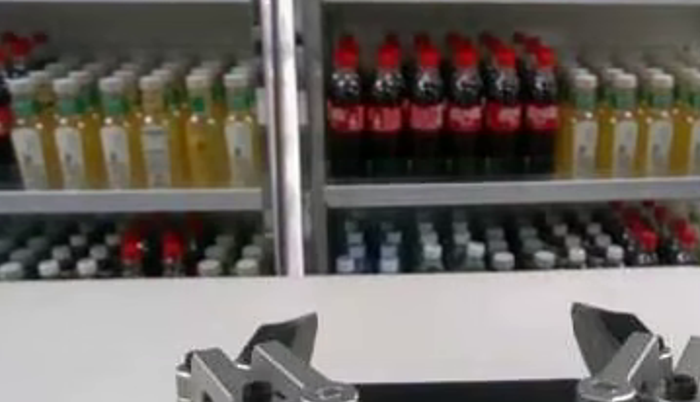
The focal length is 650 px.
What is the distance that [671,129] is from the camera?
1.125 meters

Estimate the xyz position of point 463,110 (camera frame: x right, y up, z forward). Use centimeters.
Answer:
(20.4, 16.2, 113.8)

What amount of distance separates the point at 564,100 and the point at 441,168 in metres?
0.262

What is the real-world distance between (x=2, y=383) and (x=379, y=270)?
80.0 cm

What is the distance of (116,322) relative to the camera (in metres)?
0.579

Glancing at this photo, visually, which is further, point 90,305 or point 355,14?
point 355,14

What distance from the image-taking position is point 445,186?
1.147 metres

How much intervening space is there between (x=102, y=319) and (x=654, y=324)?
18.66 inches

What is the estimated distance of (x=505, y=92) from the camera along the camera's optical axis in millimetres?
1127

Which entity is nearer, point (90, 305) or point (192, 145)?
point (90, 305)

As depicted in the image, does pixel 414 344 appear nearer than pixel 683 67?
Yes

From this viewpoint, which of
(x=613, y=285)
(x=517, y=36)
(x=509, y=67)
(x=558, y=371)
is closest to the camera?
(x=558, y=371)

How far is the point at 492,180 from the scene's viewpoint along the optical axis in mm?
1161

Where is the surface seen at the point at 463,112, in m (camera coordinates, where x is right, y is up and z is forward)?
(0.204, 0.159, 1.139)

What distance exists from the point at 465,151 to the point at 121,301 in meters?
0.710

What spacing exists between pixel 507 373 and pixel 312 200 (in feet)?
2.329

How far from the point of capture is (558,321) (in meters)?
0.547

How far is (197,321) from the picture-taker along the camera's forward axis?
575mm

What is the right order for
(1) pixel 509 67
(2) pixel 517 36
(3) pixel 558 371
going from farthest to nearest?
(2) pixel 517 36, (1) pixel 509 67, (3) pixel 558 371

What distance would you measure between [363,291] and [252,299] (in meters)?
0.101

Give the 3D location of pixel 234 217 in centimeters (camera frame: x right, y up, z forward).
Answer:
(-23.8, -3.4, 141.8)

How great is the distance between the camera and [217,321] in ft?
1.881

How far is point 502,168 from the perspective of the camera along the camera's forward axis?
1171 mm
